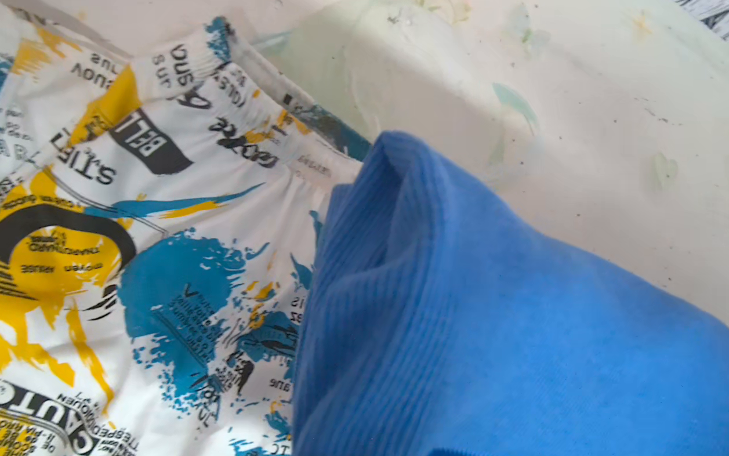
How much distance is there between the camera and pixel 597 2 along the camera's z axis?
0.41m

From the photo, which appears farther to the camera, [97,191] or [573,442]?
[97,191]

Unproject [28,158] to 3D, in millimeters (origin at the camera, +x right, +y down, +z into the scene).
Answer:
(-186, -36, 200)

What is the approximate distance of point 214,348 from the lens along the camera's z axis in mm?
205

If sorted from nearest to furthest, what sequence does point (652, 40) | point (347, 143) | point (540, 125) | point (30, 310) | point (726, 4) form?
1. point (30, 310)
2. point (347, 143)
3. point (540, 125)
4. point (652, 40)
5. point (726, 4)

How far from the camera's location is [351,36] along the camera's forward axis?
11.77 inches

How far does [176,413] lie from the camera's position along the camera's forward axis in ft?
0.63

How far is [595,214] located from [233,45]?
33.4cm

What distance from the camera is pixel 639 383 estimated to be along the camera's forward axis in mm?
148

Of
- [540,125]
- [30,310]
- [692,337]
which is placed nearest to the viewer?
[692,337]

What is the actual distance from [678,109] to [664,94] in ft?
0.07

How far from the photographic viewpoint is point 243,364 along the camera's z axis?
206 millimetres

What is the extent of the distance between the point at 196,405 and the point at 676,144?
1.630 feet

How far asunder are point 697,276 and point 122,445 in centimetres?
51.9

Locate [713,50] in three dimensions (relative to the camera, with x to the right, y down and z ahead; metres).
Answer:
(0.375, -0.178, 0.474)

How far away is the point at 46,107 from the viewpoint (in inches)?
7.92

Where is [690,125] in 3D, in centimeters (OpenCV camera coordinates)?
(33.5, -9.8, 44.7)

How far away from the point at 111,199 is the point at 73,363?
0.08 metres

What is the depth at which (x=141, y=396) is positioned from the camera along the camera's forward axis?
0.19 meters

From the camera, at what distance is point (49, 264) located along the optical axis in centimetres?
18.6

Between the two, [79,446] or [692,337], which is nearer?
[692,337]

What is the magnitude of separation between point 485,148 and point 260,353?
0.778ft
